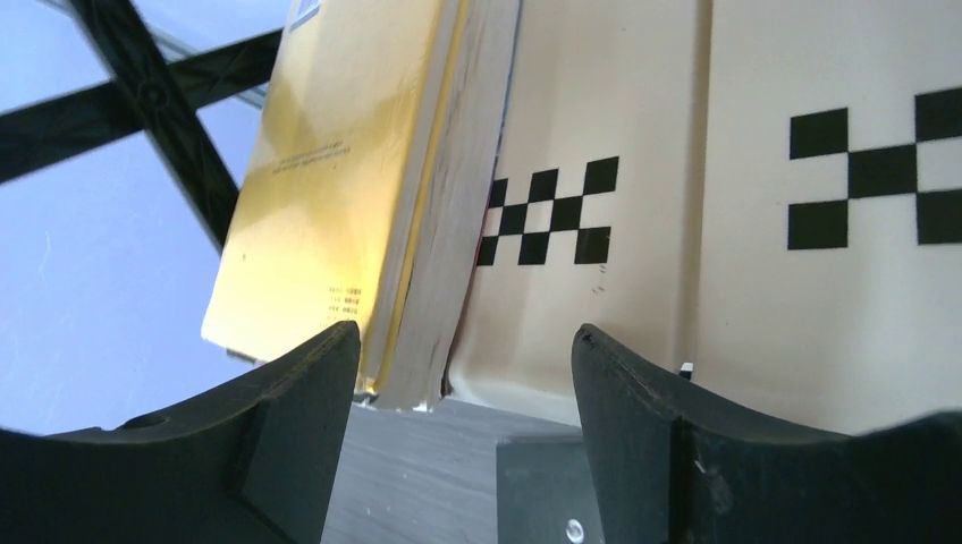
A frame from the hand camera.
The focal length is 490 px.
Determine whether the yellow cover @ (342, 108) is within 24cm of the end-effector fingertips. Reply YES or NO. YES.
